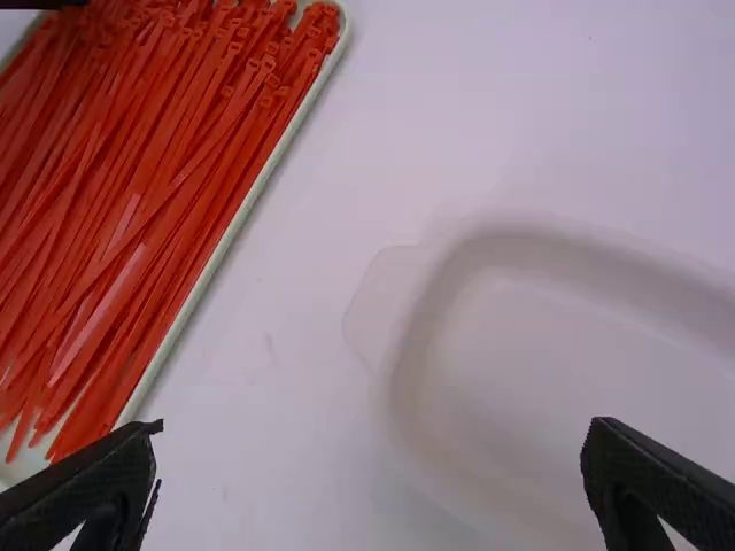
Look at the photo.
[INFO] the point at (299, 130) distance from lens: 31 centimeters
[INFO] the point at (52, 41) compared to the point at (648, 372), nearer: the point at (648, 372)
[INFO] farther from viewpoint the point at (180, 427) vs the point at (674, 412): the point at (180, 427)
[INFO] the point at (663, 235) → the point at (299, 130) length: 23 centimeters
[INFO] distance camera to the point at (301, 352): 26 centimeters
